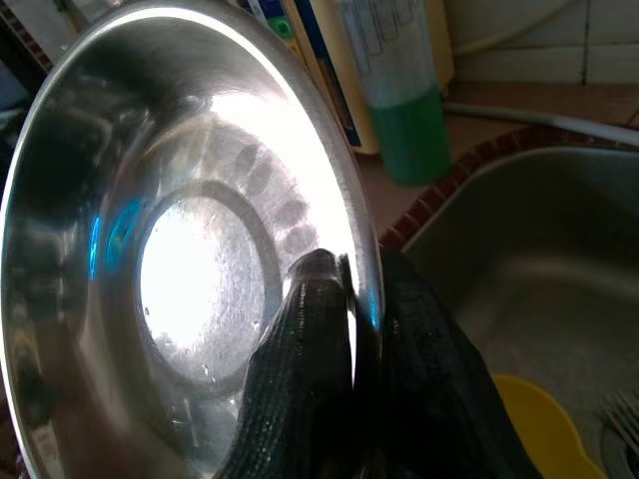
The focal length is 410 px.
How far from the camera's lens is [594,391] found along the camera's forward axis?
1.113 ft

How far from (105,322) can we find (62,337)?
18 mm

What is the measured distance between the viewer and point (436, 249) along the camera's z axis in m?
0.358

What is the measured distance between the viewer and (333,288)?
73mm

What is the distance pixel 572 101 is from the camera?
36.9cm

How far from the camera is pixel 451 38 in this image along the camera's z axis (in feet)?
1.432

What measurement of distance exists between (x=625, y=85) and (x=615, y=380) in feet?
0.845

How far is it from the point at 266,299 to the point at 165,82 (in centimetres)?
8.5

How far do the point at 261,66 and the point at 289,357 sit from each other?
70 millimetres

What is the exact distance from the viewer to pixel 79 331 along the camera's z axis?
0.179 m

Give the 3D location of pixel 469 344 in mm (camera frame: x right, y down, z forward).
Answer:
(24, 18, 64)

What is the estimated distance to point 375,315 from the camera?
2.81 inches

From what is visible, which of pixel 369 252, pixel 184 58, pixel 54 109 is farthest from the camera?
pixel 54 109

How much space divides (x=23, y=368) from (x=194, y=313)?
0.077 metres

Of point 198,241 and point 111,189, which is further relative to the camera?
point 111,189

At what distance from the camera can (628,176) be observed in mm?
322

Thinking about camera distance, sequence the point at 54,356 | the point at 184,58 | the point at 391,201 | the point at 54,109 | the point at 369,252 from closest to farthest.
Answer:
the point at 369,252 < the point at 184,58 < the point at 54,109 < the point at 54,356 < the point at 391,201

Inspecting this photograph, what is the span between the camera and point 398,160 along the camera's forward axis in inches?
13.90

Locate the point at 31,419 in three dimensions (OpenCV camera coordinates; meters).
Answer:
(-0.113, 0.073, 0.159)

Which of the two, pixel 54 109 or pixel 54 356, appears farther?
pixel 54 356

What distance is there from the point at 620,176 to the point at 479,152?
11.1 centimetres

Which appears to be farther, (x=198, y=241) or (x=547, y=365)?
(x=547, y=365)

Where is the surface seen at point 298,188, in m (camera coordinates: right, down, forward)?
(-0.006, -0.014, 0.123)
